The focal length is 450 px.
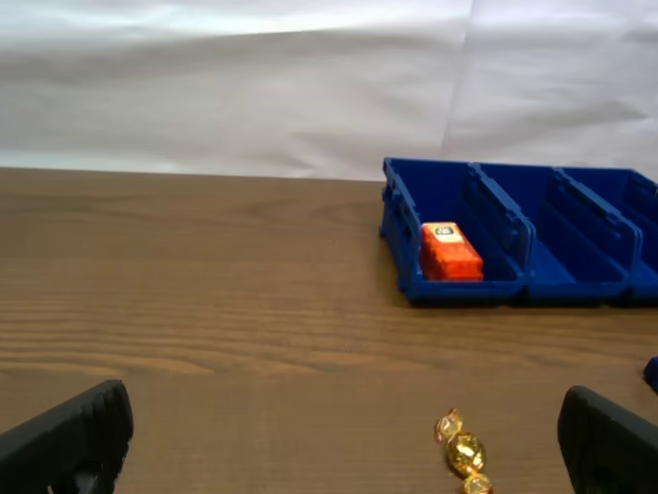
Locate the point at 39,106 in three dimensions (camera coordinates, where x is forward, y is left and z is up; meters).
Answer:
(0.556, 0.361, 0.175)

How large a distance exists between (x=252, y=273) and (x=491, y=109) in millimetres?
387

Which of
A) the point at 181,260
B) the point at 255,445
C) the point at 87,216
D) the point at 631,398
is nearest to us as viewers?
the point at 255,445

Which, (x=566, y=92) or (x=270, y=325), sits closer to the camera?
(x=270, y=325)

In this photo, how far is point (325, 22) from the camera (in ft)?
1.704

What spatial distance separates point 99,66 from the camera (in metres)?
0.536

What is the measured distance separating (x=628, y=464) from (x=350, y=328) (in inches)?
11.90

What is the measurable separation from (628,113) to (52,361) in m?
0.720

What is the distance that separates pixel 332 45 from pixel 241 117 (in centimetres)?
14.3

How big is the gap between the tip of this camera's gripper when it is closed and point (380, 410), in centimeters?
21.8

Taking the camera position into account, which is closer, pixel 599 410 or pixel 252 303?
pixel 599 410

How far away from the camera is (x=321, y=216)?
531mm

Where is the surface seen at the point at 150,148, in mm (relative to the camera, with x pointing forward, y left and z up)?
(589, 236, 130)

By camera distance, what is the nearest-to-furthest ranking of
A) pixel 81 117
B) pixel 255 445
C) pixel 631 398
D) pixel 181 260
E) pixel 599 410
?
pixel 599 410, pixel 255 445, pixel 631 398, pixel 181 260, pixel 81 117

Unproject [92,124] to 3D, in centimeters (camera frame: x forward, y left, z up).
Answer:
(57.0, 30.2, 15.7)

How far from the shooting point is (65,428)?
8.0cm

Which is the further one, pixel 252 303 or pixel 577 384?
pixel 252 303

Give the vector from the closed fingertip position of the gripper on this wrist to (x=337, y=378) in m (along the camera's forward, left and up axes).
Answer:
(0.225, -0.005, -0.059)

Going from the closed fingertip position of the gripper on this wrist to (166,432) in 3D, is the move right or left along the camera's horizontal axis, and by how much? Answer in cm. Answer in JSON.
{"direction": "left", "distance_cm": 10.2}

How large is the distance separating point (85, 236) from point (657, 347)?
0.545 metres

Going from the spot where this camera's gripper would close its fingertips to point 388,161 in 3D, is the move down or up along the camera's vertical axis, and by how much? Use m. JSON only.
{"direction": "up", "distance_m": 0.126}

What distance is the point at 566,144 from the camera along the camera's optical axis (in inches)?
24.28

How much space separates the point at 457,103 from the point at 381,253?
24.7 cm

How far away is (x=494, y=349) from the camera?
35.6 cm

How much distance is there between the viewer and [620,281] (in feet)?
1.254

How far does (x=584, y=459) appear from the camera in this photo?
81 mm

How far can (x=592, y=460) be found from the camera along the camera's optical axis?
7.8 centimetres
